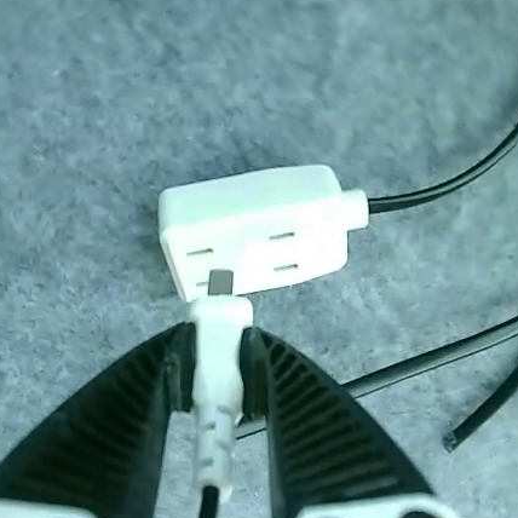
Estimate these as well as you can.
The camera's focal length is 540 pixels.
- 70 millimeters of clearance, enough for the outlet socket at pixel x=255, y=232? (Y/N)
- Y
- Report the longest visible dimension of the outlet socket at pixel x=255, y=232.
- 5.6 centimeters
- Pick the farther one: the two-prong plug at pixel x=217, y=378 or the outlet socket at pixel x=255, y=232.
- the outlet socket
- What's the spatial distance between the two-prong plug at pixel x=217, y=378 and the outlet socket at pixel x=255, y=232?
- 4.1 centimeters
